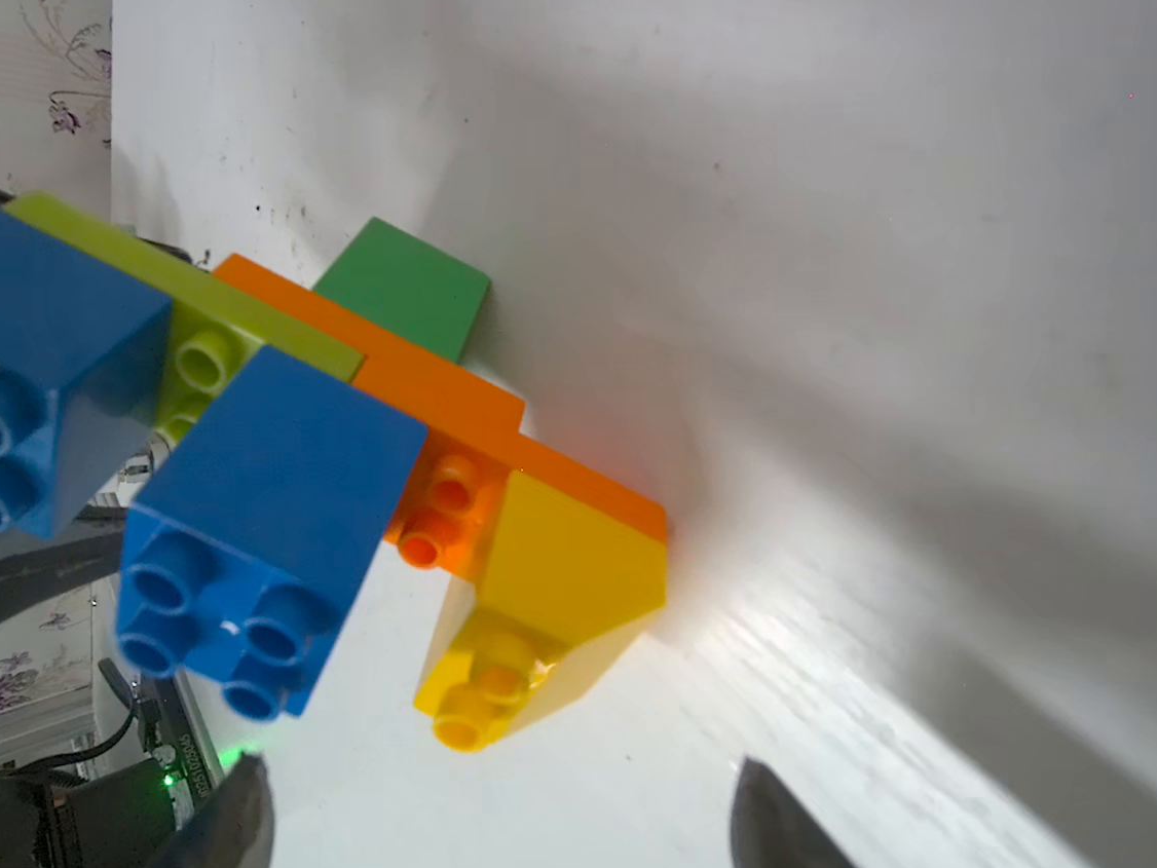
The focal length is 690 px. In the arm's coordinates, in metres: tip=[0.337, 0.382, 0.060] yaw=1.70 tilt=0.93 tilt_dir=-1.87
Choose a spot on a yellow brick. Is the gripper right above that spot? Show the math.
Yellow brick: at (572, 563)
Where the gripper would land: (712, 675)
Gap right in the image ~ -0.008 m
Gap up in the image ~ 0.024 m
Image right, in the arm's axes = (cos(yaw), sin(yaw)) = (cos(1.70), sin(1.70)) = (-0.129, 0.992)
Image up, in the arm's axes = (-sin(yaw), cos(yaw)) = (-0.992, -0.129)
Move = gap right * image right + gap up * image up = -0.008 * (-0.129, 0.992) + 0.024 * (-0.992, -0.129) = (-0.023, -0.011) m
Goal = tip + move = (0.337, 0.382) + (-0.023, -0.011) = (0.314, 0.371) m
Length of the move = sqrt((-0.023)**2 + (-0.011)**2) = 0.025 m
Lined up (within 0.02 m)? 0.025 >= 0.02, so no
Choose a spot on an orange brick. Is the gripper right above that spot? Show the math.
Orange brick: at (434, 391)
Where the gripper would land: (712, 675)
Gap right in the image ~ -0.034 m
Gap up in the image ~ 0.049 m
Image right, in the arm's axes = (cos(yaw), sin(yaw)) = (cos(1.70), sin(1.70)) = (-0.129, 0.992)
Image up, in the arm's axes = (-sin(yaw), cos(yaw)) = (-0.992, -0.129)
Move = gap right * image right + gap up * image up = -0.034 * (-0.129, 0.992) + 0.049 * (-0.992, -0.129) = (-0.044, -0.040) m
Goal = tip + move = (0.337, 0.382) + (-0.044, -0.040) = (0.293, 0.342) m
Length of the move = sqrt((-0.044)**2 + (-0.040)**2) = 0.059 m
Lined up (within 0.02 m)? 0.059 >= 0.02, so no
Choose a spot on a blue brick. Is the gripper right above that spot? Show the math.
Blue brick: at (51, 361)
Where the gripper would land: (712, 675)
Gap right in the image ~ -0.052 m
Gap up in the image ~ 0.055 m
Image right, in the arm's axes = (cos(yaw), sin(yaw)) = (cos(1.70), sin(1.70)) = (-0.129, 0.992)
Image up, in the arm's axes = (-sin(yaw), cos(yaw)) = (-0.992, -0.129)
Move = gap right * image right + gap up * image up = -0.052 * (-0.129, 0.992) + 0.055 * (-0.992, -0.129) = (-0.048, -0.059) m
Goal = tip + move = (0.337, 0.382) + (-0.048, -0.059) = (0.289, 0.323) m
Length of the move = sqrt((-0.048)**2 + (-0.059)**2) = 0.076 m
Lined up (within 0.02 m)? 0.076 >= 0.02, so no
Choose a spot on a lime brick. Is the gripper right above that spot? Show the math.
Lime brick: at (200, 330)
Where the gripper would land: (712, 675)
Gap right in the image ~ -0.057 m
Gap up in the image ~ 0.059 m
Image right, in the arm's axes = (cos(yaw), sin(yaw)) = (cos(1.70), sin(1.70)) = (-0.129, 0.992)
Image up, in the arm's axes = (-sin(yaw), cos(yaw)) = (-0.992, -0.129)
Move = gap right * image right + gap up * image up = -0.057 * (-0.129, 0.992) + 0.059 * (-0.992, -0.129) = (-0.051, -0.064) m
Goal = tip + move = (0.337, 0.382) + (-0.051, -0.064) = (0.286, 0.318) m
Length of the move = sqrt((-0.051)**2 + (-0.064)**2) = 0.082 m
Lined up (within 0.02 m)? 0.082 >= 0.02, so no
